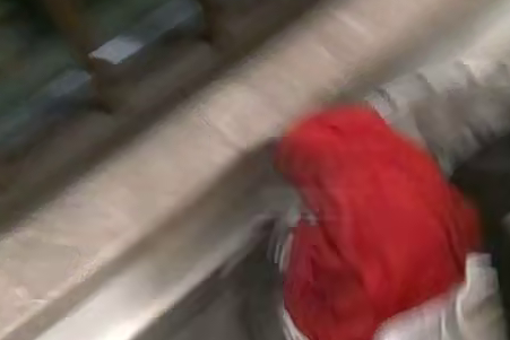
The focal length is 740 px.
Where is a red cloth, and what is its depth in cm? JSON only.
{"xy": [387, 240], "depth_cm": 60.3}
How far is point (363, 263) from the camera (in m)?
0.604
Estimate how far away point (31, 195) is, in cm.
71.4
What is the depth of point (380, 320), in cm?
61.1
